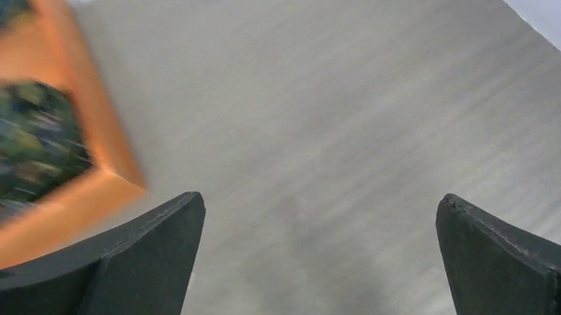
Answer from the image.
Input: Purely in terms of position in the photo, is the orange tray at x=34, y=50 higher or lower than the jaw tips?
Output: The orange tray at x=34, y=50 is higher in the photo.
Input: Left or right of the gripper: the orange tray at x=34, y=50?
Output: I'd say left.
